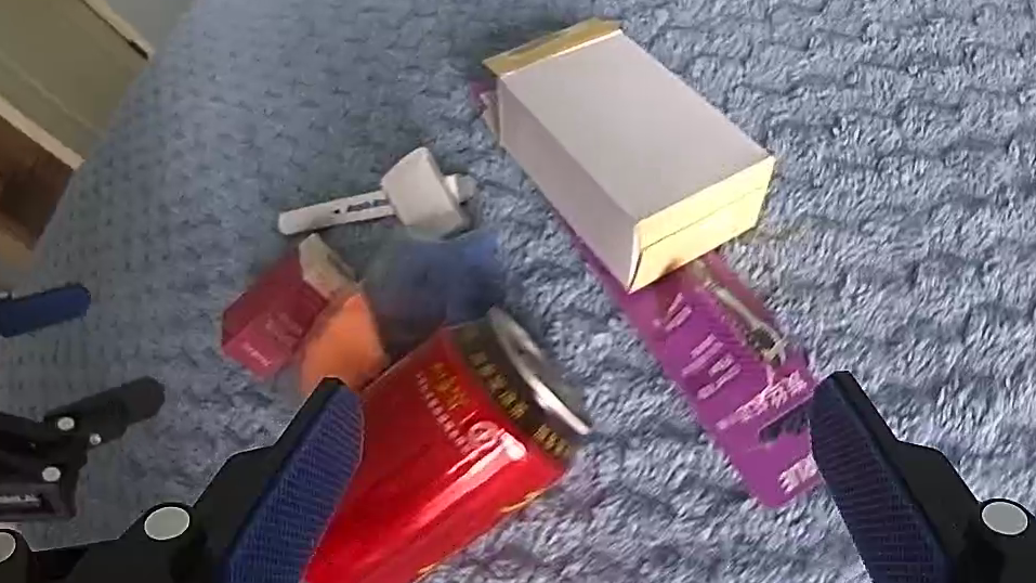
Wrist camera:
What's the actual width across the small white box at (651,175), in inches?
Roughly 2.6 inches.

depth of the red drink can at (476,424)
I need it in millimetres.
Depth: 182 millimetres.

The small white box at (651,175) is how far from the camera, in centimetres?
22.0 centimetres.

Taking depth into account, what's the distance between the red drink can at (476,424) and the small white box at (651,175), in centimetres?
About 9.7 centimetres, straight-line.

